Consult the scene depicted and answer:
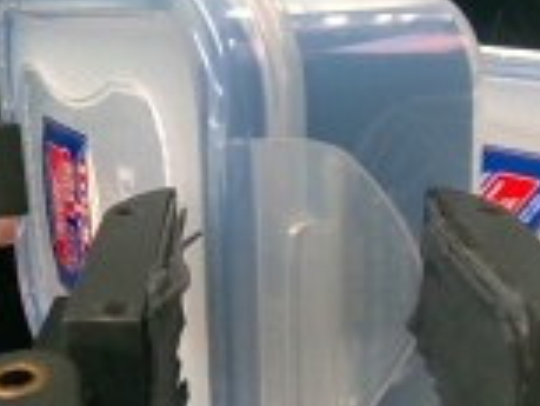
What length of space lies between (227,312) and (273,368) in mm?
13

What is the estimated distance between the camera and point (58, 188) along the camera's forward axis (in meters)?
0.177

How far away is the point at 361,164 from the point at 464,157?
20 millimetres

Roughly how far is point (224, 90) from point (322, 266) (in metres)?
0.026

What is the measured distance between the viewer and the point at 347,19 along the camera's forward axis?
10.5cm

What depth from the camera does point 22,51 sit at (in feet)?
0.634

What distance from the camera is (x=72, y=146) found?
6.65 inches

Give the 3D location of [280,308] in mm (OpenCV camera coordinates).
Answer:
(1, 13, 98)

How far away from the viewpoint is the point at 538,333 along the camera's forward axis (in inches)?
2.83

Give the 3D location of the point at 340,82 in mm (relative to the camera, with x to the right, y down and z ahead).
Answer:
(9, -15, 99)

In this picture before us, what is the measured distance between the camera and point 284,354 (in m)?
0.102

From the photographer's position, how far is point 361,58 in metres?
0.101

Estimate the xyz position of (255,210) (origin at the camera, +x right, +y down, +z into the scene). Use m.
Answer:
(-0.002, 0.001, 0.093)

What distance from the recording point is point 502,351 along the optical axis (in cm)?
7.7

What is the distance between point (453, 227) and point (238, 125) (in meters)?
0.029

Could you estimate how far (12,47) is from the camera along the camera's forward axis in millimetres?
200

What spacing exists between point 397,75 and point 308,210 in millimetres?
22
